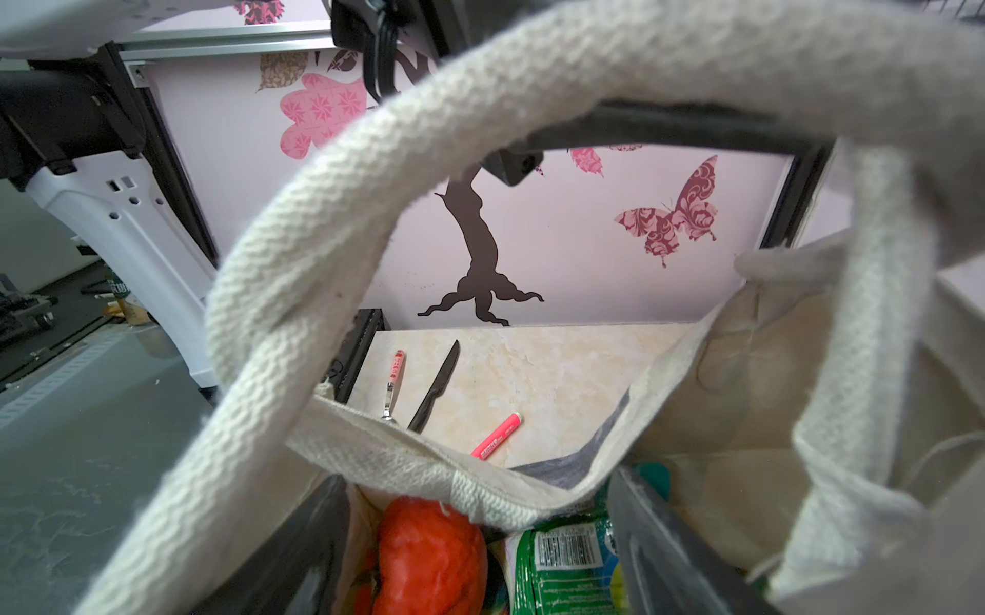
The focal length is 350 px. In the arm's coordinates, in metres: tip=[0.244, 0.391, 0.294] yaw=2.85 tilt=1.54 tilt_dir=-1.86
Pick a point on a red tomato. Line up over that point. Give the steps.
Red tomato: pixel (426, 549)
Going straight down, the gripper lands: below the picture
Gap right in the picture ≈ -0.026 m
Gap up in the picture ≈ 0.053 m
Picture right, in the arm's axes = (cos(yaw), sin(yaw)) = (cos(2.85), sin(2.85)) = (-0.958, 0.287)
Picture up, in the arm's axes = (-sin(yaw), cos(yaw)) = (-0.287, -0.958)
Move = gap right · picture right + gap up · picture up = -0.026 · (-0.958, 0.287) + 0.053 · (-0.287, -0.958) = (0.010, -0.058) m
Target = tip + move = (0.244, 0.391) + (0.010, -0.058) = (0.254, 0.333) m
Distance to move = √(0.010² + (-0.058)²) = 0.059 m
Already lined up (within 0.02 m)? 0.059 ≥ 0.02, so no
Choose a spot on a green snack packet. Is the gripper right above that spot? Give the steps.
Green snack packet: pixel (570, 564)
Going straight down, the gripper lands: below the picture
Gap right in the picture ≈ 0.056 m
Gap up in the picture ≈ 0.044 m
Picture right, in the arm's axes = (cos(yaw), sin(yaw)) = (cos(2.85), sin(2.85)) = (-0.958, 0.287)
Picture up, in the arm's axes = (-sin(yaw), cos(yaw)) = (-0.287, -0.958)
Move = gap right · picture right + gap up · picture up = 0.056 · (-0.958, 0.287) + 0.044 · (-0.287, -0.958) = (-0.066, -0.026) m
Target = tip + move = (0.244, 0.391) + (-0.066, -0.026) = (0.178, 0.365) m
Distance to move = √((-0.066)² + (-0.026)²) = 0.071 m
Lined up (within 0.02 m)? 0.071 ≥ 0.02, so no
